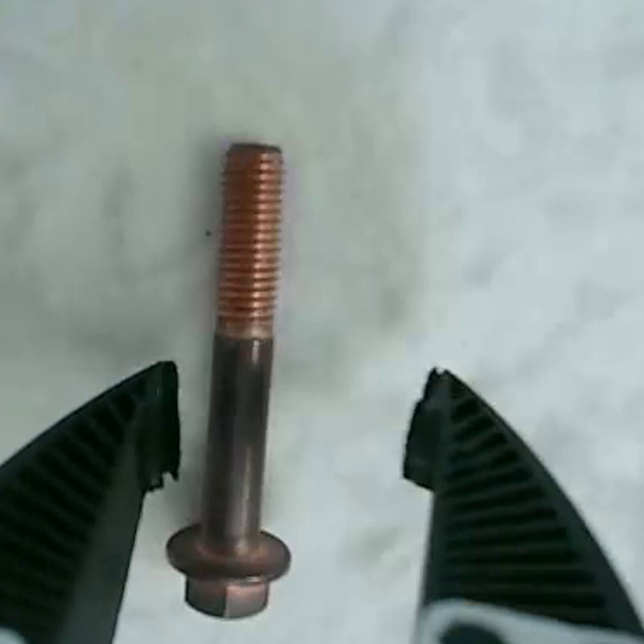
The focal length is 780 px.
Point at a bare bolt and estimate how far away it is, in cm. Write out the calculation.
Location: (242, 392)
Edge pixels: (228, 149), (228, 617)
Size in the image = 617 - 149 = 468 px
Physical size ≈ 7.8 cm
Distance = focal length * physical size / size in the image = 780 * 7.8 / 468 = 13.0 cm
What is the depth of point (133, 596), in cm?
13.8
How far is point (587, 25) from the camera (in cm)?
13.7
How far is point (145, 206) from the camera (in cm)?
13.0
